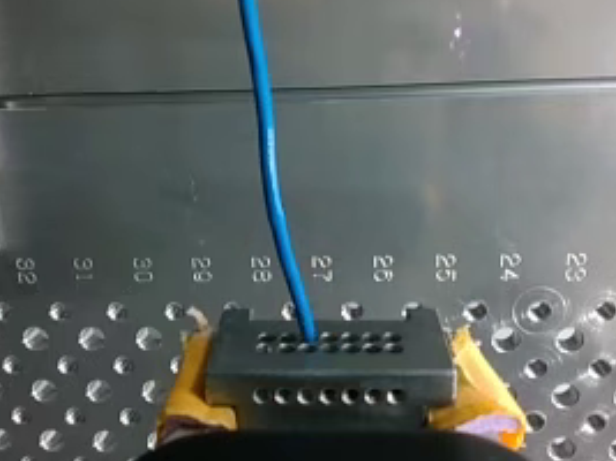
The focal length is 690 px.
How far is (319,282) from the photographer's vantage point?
8.96 inches

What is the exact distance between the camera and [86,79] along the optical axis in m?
0.218

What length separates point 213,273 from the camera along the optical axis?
0.230m

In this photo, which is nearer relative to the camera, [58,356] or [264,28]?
[264,28]

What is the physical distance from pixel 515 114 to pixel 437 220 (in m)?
0.039

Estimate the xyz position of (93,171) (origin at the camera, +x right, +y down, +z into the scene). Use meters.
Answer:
(-0.069, -0.019, 0.225)

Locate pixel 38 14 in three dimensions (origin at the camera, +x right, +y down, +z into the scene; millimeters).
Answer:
(-81, -65, 214)

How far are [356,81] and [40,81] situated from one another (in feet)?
0.321

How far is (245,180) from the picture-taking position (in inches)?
8.71

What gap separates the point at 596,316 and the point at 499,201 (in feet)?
0.163

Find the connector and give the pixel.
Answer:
(328,363)

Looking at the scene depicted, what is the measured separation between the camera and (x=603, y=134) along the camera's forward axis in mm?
207

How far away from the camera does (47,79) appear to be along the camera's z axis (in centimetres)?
21.9

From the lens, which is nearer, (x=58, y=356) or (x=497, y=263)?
(x=497, y=263)

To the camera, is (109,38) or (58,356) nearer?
(109,38)

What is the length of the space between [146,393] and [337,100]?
122mm

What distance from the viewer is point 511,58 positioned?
204 millimetres

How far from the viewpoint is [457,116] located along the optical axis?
21.0cm
